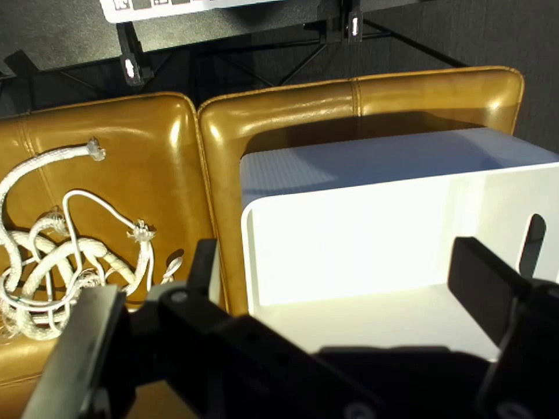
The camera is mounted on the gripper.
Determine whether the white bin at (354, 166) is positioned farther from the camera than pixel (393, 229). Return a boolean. False
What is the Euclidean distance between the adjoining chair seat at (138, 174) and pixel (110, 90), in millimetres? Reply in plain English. The real-world distance between the adjoining chair seat at (138, 174) and pixel (110, 90) is approximately 752 millimeters.
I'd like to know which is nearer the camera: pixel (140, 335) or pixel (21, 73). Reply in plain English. Measured from the camera, the closer of pixel (140, 335) and pixel (21, 73) is pixel (140, 335).
